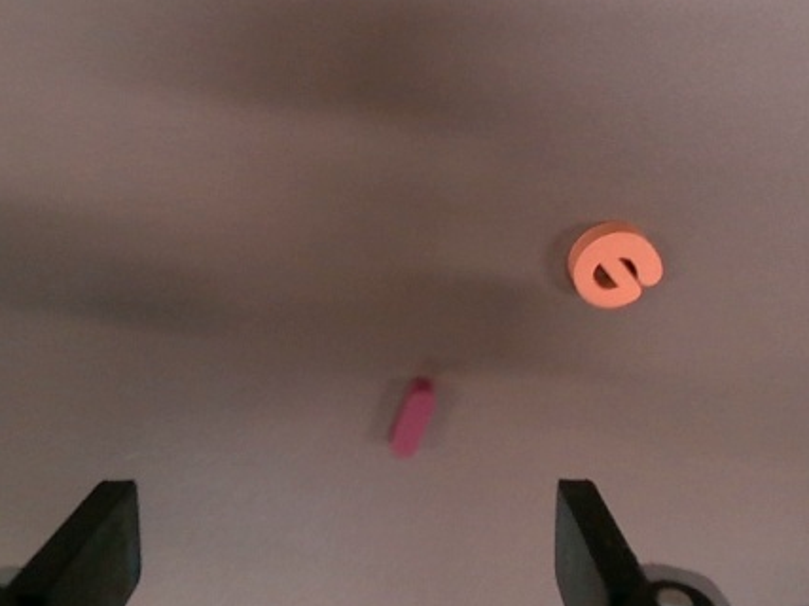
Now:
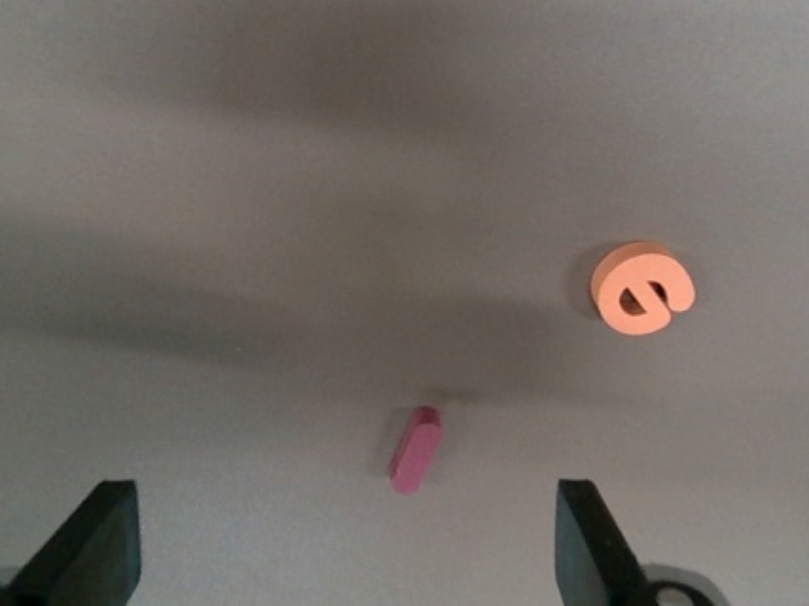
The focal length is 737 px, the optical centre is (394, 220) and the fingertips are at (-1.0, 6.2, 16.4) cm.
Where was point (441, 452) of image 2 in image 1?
[435, 419]
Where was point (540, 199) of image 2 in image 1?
[520, 183]
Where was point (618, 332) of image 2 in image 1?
[592, 305]
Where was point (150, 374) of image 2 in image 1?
[166, 350]
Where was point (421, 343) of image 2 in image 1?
[415, 318]
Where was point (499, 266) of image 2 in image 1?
[485, 244]
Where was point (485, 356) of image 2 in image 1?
[473, 330]
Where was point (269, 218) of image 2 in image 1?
[276, 204]
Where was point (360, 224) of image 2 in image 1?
[359, 208]
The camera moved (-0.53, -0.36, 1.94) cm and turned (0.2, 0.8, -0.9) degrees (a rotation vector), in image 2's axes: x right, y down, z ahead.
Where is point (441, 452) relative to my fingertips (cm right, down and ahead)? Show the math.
Match in image 1: (435, 419)
Lens distortion: small
With the camera's turn undone = (435, 419) rotated by (-0.2, -0.8, 0.9) degrees = (422, 422)
Shift in y = 422 − 452 = -30 px
Pixels from centre = 422 − 220 = 202 px
Depth = (focal length × move down − pixels from centre × move ahead) / shift = (737 × (-0.36) − 202 × 1.94) / (-30) = (-265.32 − 391.88) / (-30) = -657.2 / (-30) = 21.9 cm
Right of the camera = (x − centre x) × depth / focal length = (441 − 394) × 21.9 / 737 = 1.4 cm
Down from the camera = (y − centre y) × depth / focal length = (452 − 220) × 21.9 / 737 = 6.9 cm
Offset = (right, down, depth) − fingertips = (1.4, 6.9, 21.9) − (-1.0, 6.2, 16.4) = (2.4, 0.7, 5.5) cm
Would the fingertips close on that exact spot? no
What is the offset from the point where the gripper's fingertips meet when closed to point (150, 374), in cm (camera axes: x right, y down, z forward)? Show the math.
Match in image 1: (166, 350)
Lens distortion: small
With the camera's turn undone = (166, 350) rotated by (-0.2, -0.8, 0.9) degrees = (152, 350)
Shift in y = 350 − 374 = -24 px
Pixels from centre = 350 − 220 = 130 px
Depth = (focal length × move down − pixels from centre × move ahead) / shift = (737 × (-0.36) − 130 × 1.94) / (-24) = (-265.32 − 252.2) / (-24) = -517.52 / (-24) = 21.6 cm
Right of the camera = (x − centre x) × depth / focal length = (150 − 394) × 21.6 / 737 = -7.2 cm
Down from the camera = (y − centre y) × depth / focal length = (374 − 220) × 21.6 / 737 = 4.5 cm
Offset = (right, down, depth) − fingertips = (-7.2, 4.5, 21.6) − (-1.0, 6.2, 16.4) = (-6.2, -1.7, 5.2) cm
Would the fingertips close on that exact spot? no
